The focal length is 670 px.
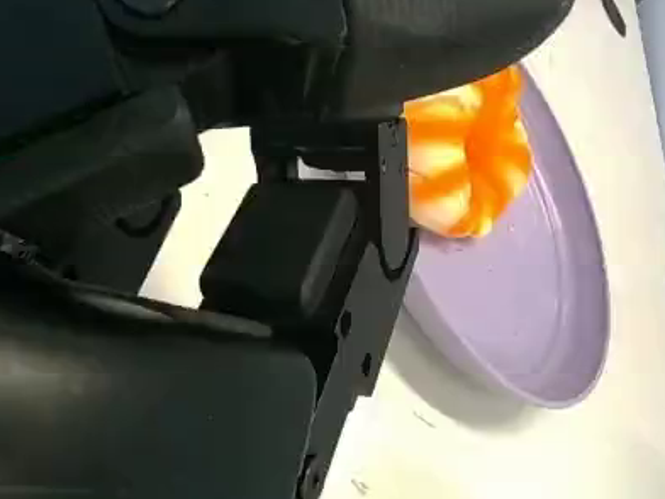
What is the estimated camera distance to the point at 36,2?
6.6 centimetres

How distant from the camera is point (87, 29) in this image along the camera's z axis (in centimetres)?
6.7

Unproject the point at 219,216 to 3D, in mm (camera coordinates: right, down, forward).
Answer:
(-37, -11, 216)

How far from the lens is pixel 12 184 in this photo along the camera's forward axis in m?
0.068

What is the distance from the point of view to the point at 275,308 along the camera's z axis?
0.309 ft

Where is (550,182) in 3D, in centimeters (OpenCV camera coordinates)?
(12.8, -4.0, 39.1)

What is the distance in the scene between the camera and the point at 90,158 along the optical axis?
0.069 m

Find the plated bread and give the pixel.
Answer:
(469,160)

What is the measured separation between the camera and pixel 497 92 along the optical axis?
29.7 centimetres

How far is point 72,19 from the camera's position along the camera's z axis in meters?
0.067

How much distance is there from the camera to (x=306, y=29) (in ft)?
0.242
